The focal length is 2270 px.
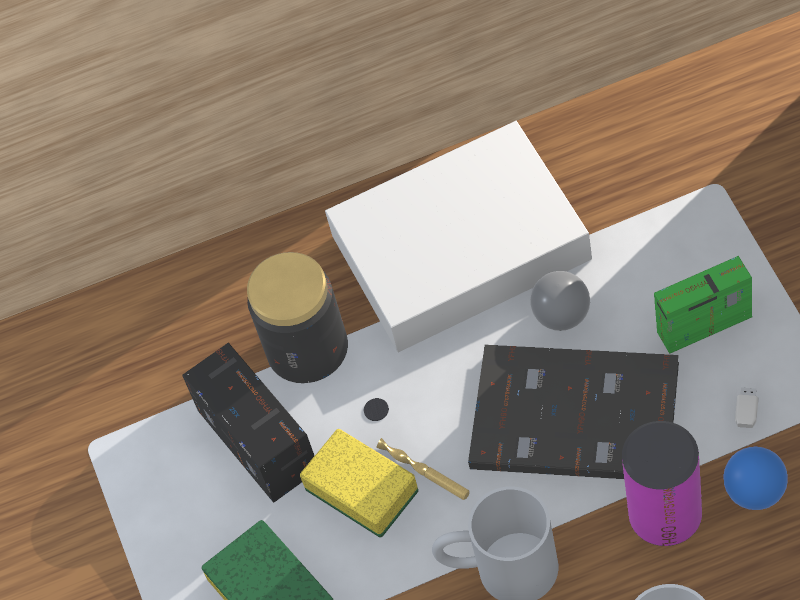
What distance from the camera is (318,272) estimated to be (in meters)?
2.102

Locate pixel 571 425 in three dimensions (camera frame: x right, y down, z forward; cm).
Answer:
(15.9, 11.6, 210.3)

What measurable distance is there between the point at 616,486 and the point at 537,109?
0.627m

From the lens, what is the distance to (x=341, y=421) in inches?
84.86

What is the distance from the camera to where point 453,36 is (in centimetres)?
241.5

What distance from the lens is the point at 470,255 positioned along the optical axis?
85.66 inches

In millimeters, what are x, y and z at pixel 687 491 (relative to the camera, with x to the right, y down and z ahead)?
(248, 165, 1962)

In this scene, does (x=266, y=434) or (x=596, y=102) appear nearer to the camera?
(x=266, y=434)

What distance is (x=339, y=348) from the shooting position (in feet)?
7.098

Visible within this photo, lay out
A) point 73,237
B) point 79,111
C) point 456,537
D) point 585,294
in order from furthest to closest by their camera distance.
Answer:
point 73,237
point 79,111
point 585,294
point 456,537

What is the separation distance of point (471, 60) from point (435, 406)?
0.476 m

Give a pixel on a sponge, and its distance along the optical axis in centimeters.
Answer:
(359, 482), 208.3 centimeters

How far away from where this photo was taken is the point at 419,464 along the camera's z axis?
2112 mm

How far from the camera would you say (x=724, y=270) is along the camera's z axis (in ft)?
6.884

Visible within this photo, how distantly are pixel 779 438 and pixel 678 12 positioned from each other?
2.054 feet

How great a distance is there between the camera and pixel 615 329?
2167 mm

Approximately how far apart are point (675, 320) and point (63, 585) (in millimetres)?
617
